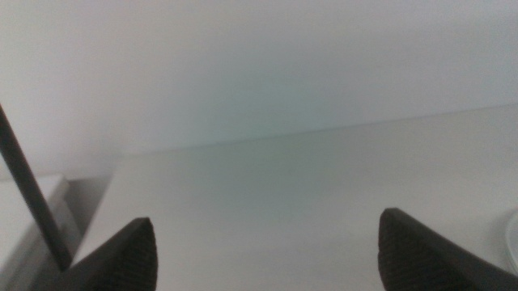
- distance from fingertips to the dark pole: 35.5 centimetres
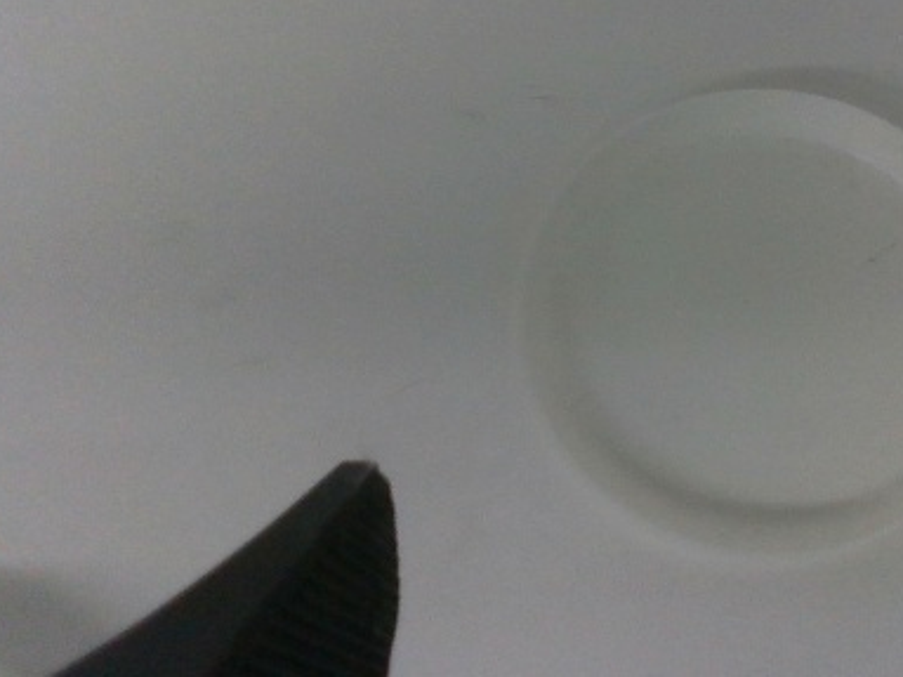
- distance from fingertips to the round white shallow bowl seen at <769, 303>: 29.8 centimetres
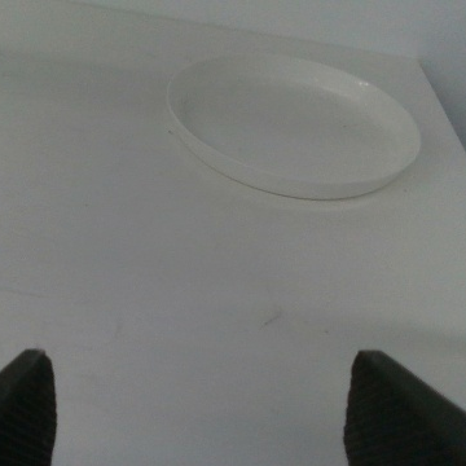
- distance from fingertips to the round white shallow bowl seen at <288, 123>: 35.7 centimetres
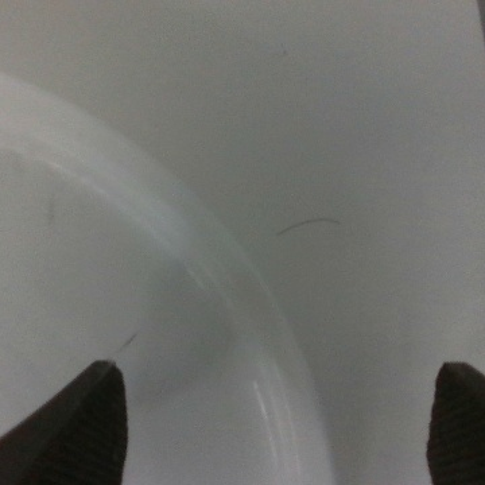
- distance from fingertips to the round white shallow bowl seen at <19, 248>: 6.5 centimetres
